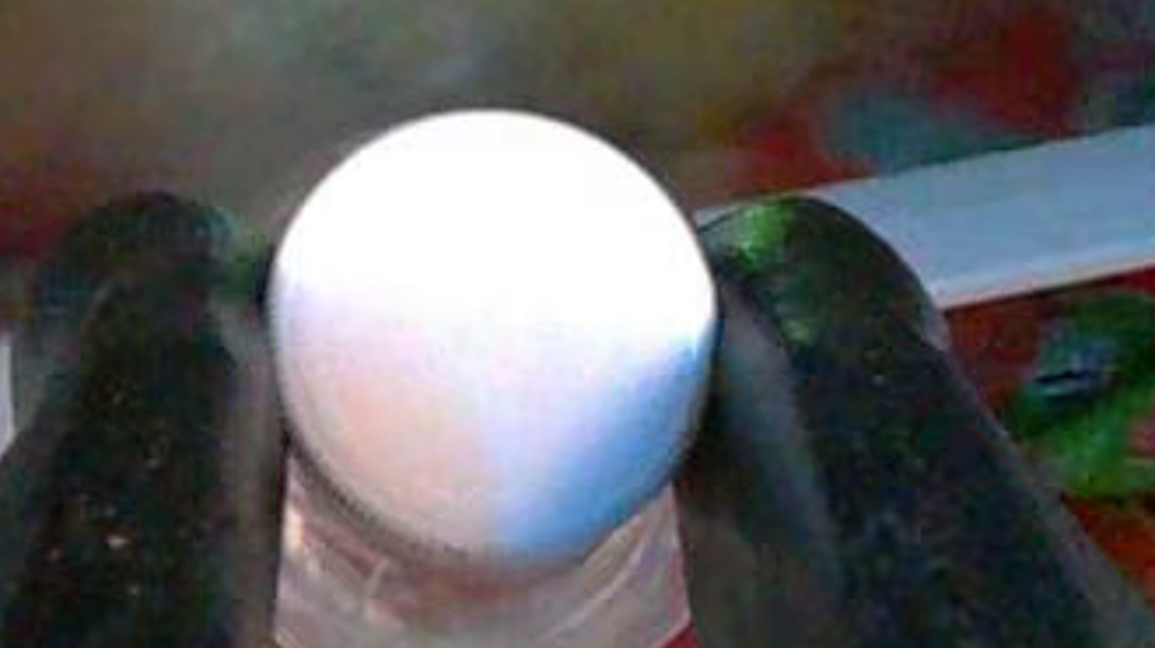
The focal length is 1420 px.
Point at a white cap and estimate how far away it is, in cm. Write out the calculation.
Position in the image: (488, 295)
Edge pixels: (277, 263), (699, 404)
Apparent span = sqrt((699 - 277)^2 + (404 - 263)^2) = 445 px
Physical span ≈ 2.8 cm
Distance = focal length * physical span / apparent span = 1420 * 2.8 / 445 = 8.9 cm
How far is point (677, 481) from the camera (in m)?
0.09
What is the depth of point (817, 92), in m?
0.43
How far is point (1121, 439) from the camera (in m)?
0.40
